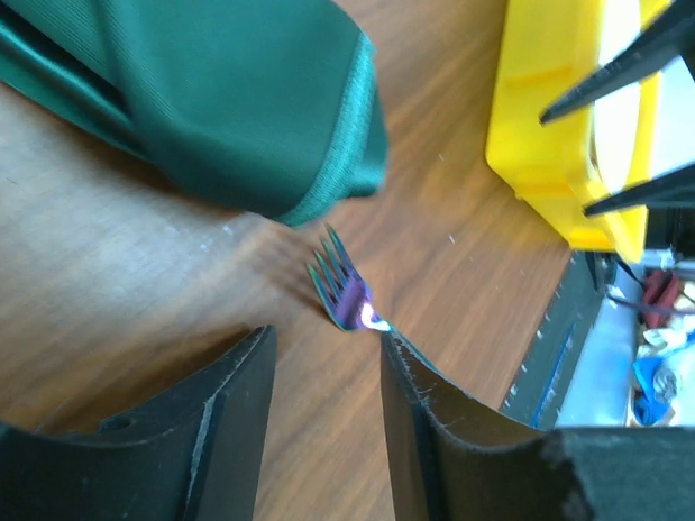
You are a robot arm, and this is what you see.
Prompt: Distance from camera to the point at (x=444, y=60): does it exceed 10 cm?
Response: Yes

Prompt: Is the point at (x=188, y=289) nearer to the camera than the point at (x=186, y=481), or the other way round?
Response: The point at (x=186, y=481)

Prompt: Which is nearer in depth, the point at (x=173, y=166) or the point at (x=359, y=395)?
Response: The point at (x=173, y=166)

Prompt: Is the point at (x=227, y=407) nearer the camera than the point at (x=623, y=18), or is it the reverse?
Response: The point at (x=227, y=407)

